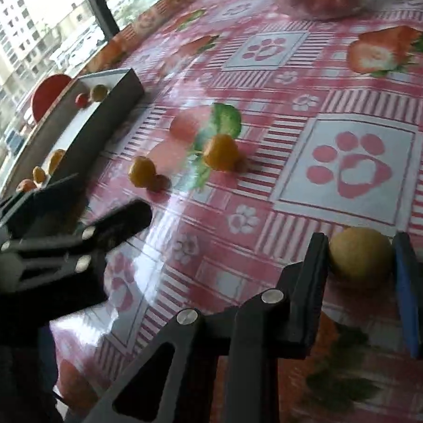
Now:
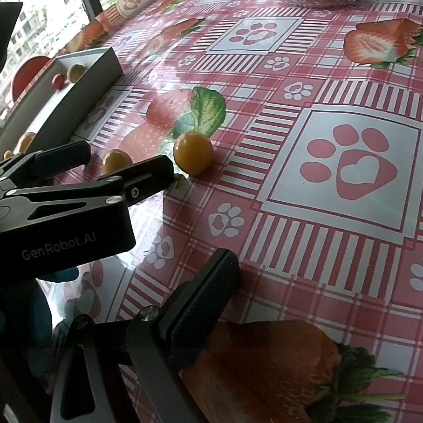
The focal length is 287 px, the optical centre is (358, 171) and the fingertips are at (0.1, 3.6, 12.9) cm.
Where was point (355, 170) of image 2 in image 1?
[355, 172]
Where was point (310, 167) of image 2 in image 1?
[315, 171]
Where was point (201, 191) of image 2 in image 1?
[221, 195]
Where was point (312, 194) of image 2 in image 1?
[317, 194]
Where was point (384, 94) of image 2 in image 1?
[382, 102]
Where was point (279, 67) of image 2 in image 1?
[288, 81]
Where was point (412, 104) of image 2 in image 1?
[408, 109]
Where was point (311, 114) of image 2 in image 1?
[316, 123]
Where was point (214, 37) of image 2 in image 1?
[228, 54]
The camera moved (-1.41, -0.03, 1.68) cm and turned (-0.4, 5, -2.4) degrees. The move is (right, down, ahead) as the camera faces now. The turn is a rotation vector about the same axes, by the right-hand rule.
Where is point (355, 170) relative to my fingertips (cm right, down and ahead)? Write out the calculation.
In image 1: (355, 172)
Lens distortion: small
Without the rotation = (355, 172) rotated by (0.4, -5, 2.4) degrees = (330, 169)
Shift in x = 330 - 355 = -25 px
Pixels from centre = 330 - 358 = -28 px
Depth = (focal length × move right - pixels from centre × move ahead) / shift = (287 × (-1.41) - (-28) × 1.68) / (-25) = (-404.67 - (-47.04)) / (-25) = -357.63 / (-25) = 14.3 cm
Right of the camera = (x - centre x) × depth / focal length = (355 - 358) × 14.3 / 287 = -0.1 cm
Down from the camera = (y - centre y) × depth / focal length = (170 - 171) × 14.3 / 287 = 0.0 cm
Offset = (right, down, depth) - fingertips = (-0.1, 0.0, 14.3) - (0.1, 3.6, 12.9) = (-0.2, -3.6, 1.4) cm
Between the fingers? no
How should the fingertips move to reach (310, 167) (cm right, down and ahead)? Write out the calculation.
In image 1: (315, 171)
Lens distortion: small
Without the rotation = (315, 171) rotated by (0.4, -5, 2.4) degrees = (289, 167)
Shift in x = 289 - 310 = -21 px
Pixels from centre = 289 - 358 = -69 px
Depth = (focal length × move right - pixels from centre × move ahead) / shift = (287 × (-1.41) - (-69) × 1.68) / (-21) = (-404.67 - (-115.92)) / (-21) = -288.75 / (-21) = 13.8 cm
Right of the camera = (x - centre x) × depth / focal length = (310 - 358) × 13.8 / 287 = -2.3 cm
Down from the camera = (y - centre y) × depth / focal length = (167 - 171) × 13.8 / 287 = -0.2 cm
Offset = (right, down, depth) - fingertips = (-2.3, -0.2, 13.8) - (0.1, 3.6, 12.9) = (-2.4, -3.8, 0.9) cm
Between the fingers? no
